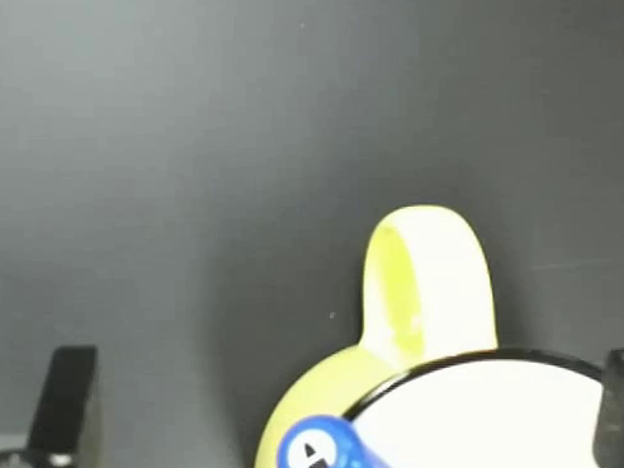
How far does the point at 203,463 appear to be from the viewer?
277 mm

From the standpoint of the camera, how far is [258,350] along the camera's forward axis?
281 millimetres

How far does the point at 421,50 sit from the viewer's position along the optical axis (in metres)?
0.292

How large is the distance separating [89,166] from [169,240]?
0.107 feet

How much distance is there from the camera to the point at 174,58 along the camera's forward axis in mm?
279

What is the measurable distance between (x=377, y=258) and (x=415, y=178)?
0.035 metres

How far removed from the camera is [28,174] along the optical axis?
270 millimetres

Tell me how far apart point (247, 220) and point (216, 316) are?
0.101ft

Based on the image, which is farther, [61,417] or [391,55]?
[391,55]

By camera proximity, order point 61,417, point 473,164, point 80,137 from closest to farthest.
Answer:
point 61,417 < point 80,137 < point 473,164

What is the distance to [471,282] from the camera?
223mm

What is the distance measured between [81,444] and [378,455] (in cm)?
8.5

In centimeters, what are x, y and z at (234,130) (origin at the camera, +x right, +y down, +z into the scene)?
(-2.4, -3.1, 28.2)

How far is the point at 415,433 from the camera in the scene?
7.86 inches

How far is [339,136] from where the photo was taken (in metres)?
0.287

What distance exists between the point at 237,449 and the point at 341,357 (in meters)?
0.042

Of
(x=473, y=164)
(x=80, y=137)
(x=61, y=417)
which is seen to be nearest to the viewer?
(x=61, y=417)

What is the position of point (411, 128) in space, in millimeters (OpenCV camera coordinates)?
(29, -32, 291)

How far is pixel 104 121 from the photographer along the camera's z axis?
0.275 metres

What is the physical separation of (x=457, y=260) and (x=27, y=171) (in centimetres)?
12.9

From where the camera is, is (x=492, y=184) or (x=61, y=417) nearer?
(x=61, y=417)

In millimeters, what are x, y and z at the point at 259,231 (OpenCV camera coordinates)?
(-16, -1, 282)
